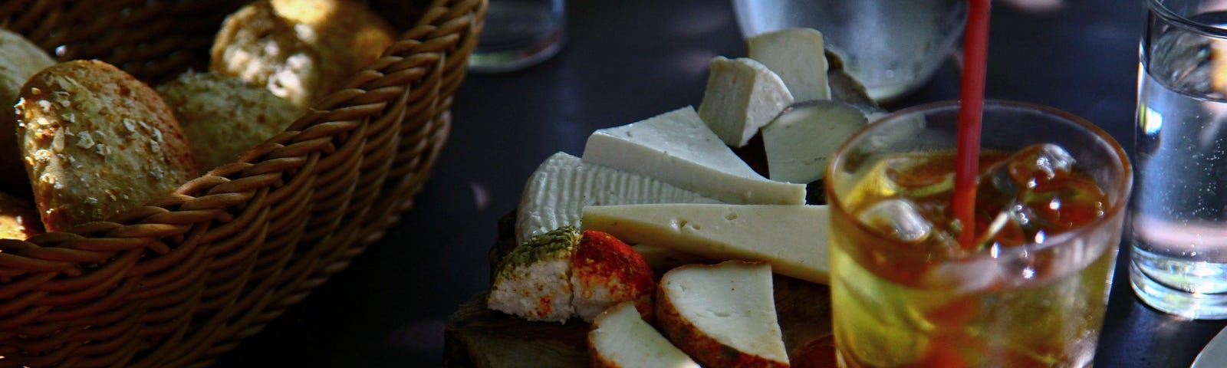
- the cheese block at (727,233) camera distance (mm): 537
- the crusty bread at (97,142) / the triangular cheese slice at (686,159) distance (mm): 198
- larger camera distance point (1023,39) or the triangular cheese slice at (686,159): point (1023,39)
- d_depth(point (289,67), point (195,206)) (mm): 158
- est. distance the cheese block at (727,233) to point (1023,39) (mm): 274
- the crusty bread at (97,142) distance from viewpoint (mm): 561
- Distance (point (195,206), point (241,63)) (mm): 172
